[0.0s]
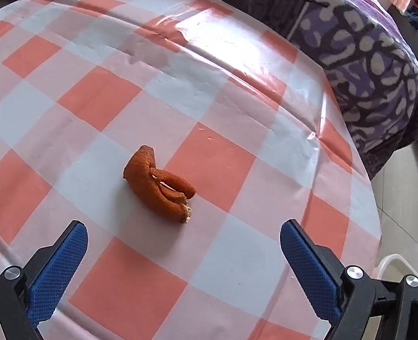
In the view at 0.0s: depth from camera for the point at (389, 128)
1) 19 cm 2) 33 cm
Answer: 2)
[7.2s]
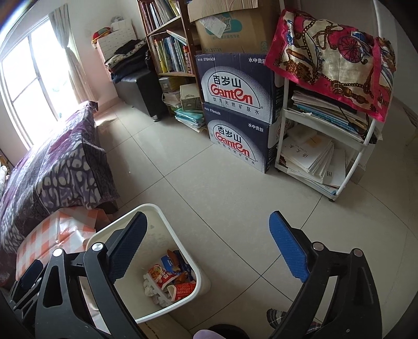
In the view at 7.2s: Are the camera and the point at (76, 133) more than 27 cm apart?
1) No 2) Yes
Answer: 2)
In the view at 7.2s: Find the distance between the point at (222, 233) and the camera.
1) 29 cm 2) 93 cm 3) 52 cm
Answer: 3)
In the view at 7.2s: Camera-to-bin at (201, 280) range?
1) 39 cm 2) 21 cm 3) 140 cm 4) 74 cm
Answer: 2)
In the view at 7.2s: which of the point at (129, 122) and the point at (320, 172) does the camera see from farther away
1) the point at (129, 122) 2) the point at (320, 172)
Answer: 1)
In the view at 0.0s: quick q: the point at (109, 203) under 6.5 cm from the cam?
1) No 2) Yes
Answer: 1)
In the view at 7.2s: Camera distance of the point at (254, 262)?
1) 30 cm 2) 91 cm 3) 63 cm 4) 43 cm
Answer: 4)
